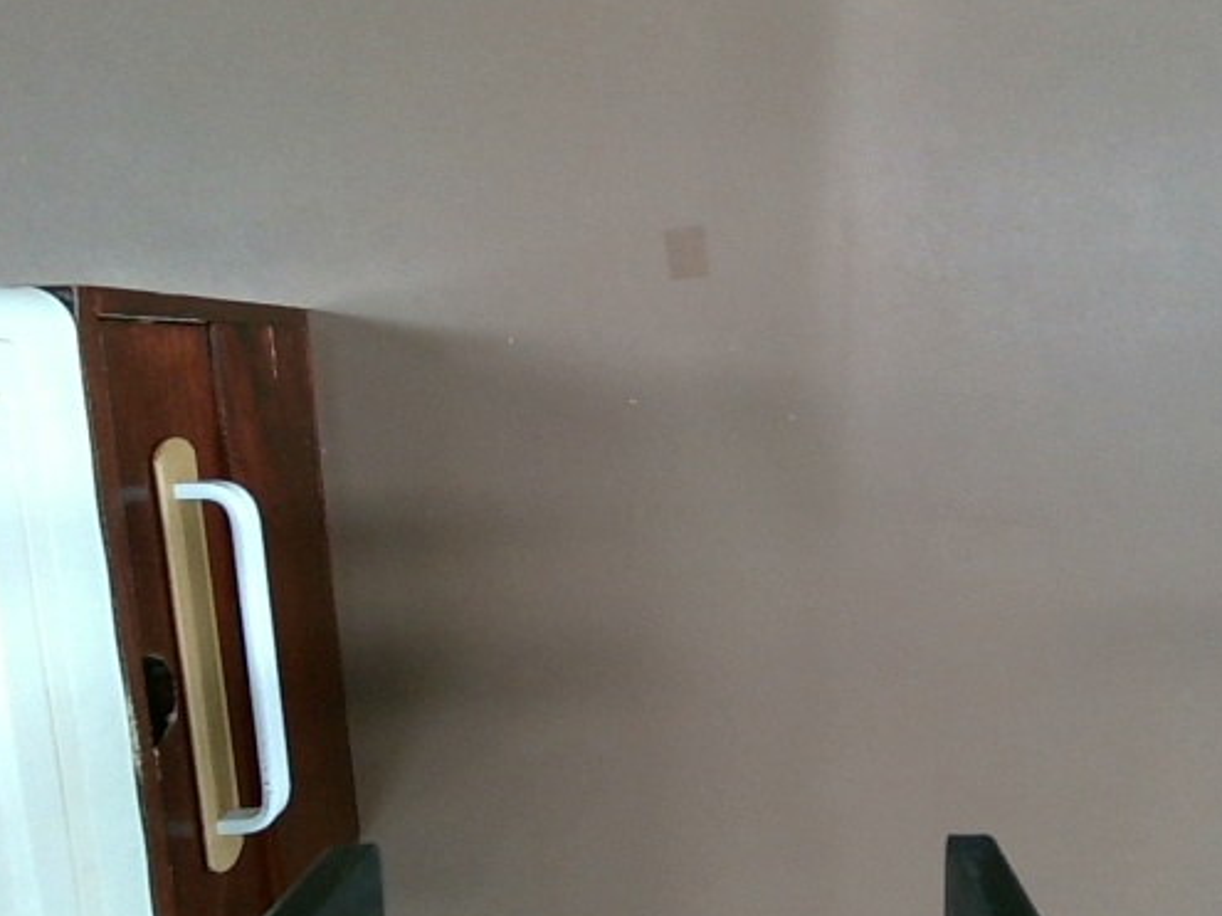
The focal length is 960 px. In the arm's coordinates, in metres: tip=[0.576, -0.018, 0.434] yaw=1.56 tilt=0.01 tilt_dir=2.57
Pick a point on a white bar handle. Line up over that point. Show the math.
White bar handle: at (253, 650)
Going straight down, the gripper lands at: (701, 475)
Error right in the picture ≈ -0.205 m
Error up in the picture ≈ -0.058 m
Picture right, in the arm's axes = (cos(yaw), sin(yaw)) = (cos(1.56), sin(1.56)) = (0.011, 1.000)
Picture up, in the arm's axes = (-sin(yaw), cos(yaw)) = (-1.000, 0.011)
Move = error right · picture right + error up · picture up = -0.205 · (0.011, 1.000) + (-0.058) · (-1.000, 0.011) = (0.056, -0.206) m
New position = tip + move = (0.576, -0.018) + (0.056, -0.206) = (0.632, -0.224) m
Length of the move = √(0.056² + (-0.206)²) = 0.213 m
Lined up already (within 0.02 m)? 0.213 ≥ 0.02, so no
